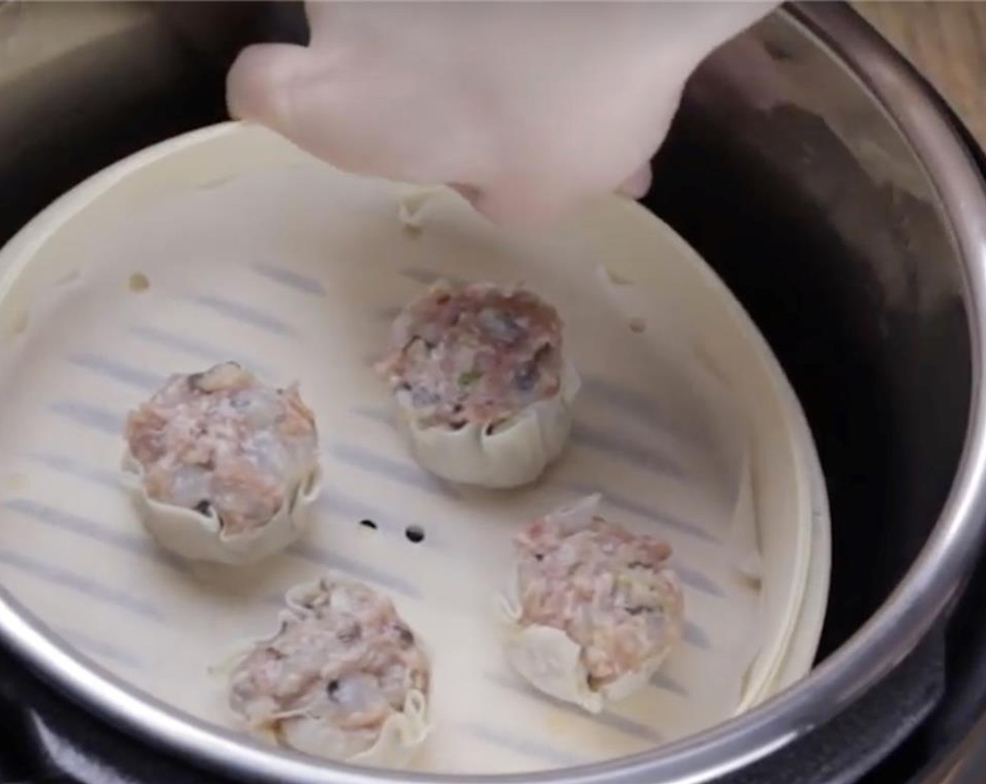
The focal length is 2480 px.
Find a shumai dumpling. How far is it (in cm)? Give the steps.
Location: (589, 607)
Endpoints: (580, 501), (599, 710)
Size in the image = √((599 - 580)² + (710 - 501)²) = 210 px
Real size ≈ 4.8 cm
Depth = focal length · real size / size in the image = 2480 · 4.8 / 210 = 56.7 cm
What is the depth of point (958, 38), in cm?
68.8
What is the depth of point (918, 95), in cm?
56.3
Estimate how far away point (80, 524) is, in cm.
58.9
